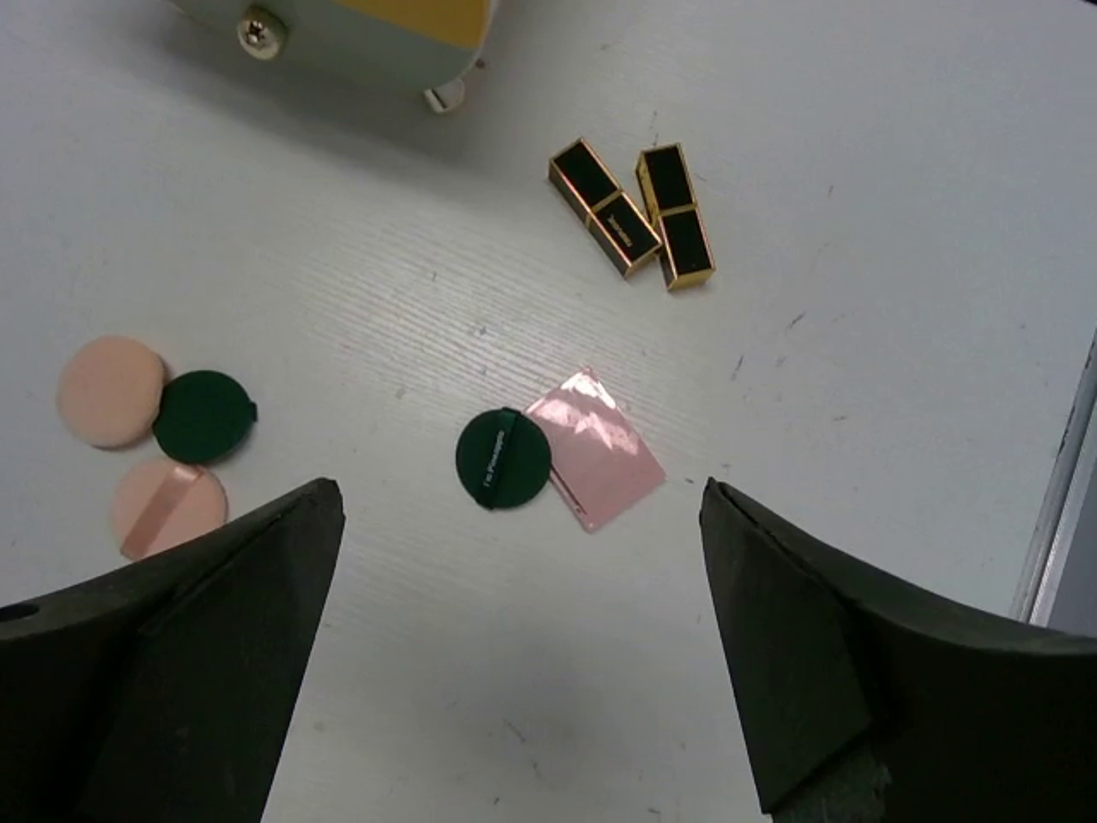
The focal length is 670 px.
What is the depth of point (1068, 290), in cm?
38.6
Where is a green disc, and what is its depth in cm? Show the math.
Position in the image: (208, 412)
Endpoints: (160, 443), (243, 388)
Size in the image = sqrt((243 - 160)**2 + (443 - 388)**2) = 100 px
Real size ~ 5.1 cm
Depth = focal length * real size / size in the image = 670 * 5.1 / 100 = 34.2 cm
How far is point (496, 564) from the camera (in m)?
0.360
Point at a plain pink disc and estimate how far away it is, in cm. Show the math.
Position in the image: (112, 381)
Endpoints: (97, 446), (121, 336)
Size in the image = sqrt((121 - 97)**2 + (446 - 336)**2) = 113 px
Real size ~ 6.0 cm
Depth = focal length * real size / size in the image = 670 * 6.0 / 113 = 35.6 cm
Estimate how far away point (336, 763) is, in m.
0.347
